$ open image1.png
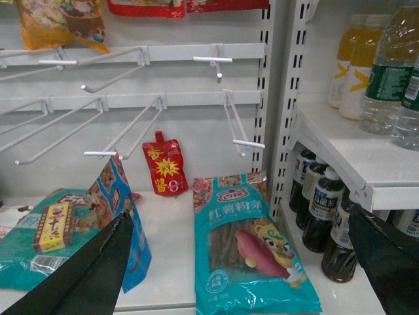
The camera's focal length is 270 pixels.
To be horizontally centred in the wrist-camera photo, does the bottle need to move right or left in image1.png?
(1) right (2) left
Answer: 2
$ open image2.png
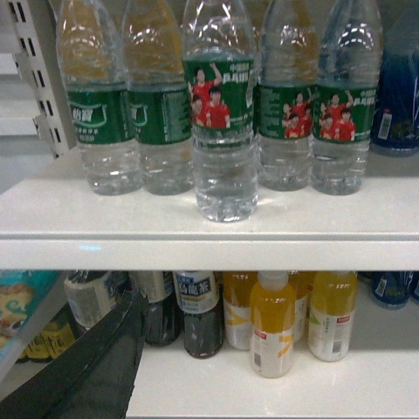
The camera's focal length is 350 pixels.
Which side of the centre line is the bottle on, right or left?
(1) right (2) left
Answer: 2
